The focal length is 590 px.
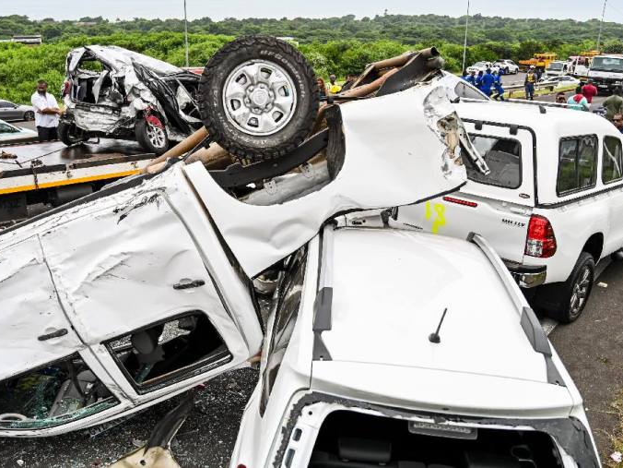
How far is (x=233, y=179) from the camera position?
373cm

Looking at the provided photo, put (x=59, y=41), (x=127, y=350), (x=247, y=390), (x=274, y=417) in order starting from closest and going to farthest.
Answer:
(x=274, y=417) < (x=127, y=350) < (x=247, y=390) < (x=59, y=41)

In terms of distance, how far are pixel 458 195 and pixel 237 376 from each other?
253 centimetres

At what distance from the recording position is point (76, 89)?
8623mm

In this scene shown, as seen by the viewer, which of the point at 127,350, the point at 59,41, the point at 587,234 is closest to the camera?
the point at 127,350

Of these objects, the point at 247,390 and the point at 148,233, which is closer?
the point at 148,233

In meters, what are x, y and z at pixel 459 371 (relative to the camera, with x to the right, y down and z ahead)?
(0.61, 0.57, 2.42)

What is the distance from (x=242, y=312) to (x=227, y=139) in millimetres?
1065

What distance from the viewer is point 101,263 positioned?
3146 millimetres

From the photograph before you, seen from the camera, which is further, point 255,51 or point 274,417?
point 255,51

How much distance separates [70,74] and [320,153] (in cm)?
609

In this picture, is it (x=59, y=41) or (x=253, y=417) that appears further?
(x=59, y=41)

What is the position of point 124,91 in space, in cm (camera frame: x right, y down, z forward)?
(-263, -200, 829)

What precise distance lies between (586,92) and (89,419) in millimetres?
15306

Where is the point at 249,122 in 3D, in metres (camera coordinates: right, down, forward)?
(-0.39, -0.70, 3.70)

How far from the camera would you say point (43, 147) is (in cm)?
909

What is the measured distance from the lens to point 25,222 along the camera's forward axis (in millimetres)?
3515

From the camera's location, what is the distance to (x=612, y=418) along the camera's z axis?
428 centimetres

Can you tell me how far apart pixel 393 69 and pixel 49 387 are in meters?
3.33

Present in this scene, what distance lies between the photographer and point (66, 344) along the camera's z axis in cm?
315

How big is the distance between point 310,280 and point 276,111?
3.92ft

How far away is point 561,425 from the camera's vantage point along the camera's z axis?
229 cm

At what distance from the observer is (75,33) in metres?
63.7
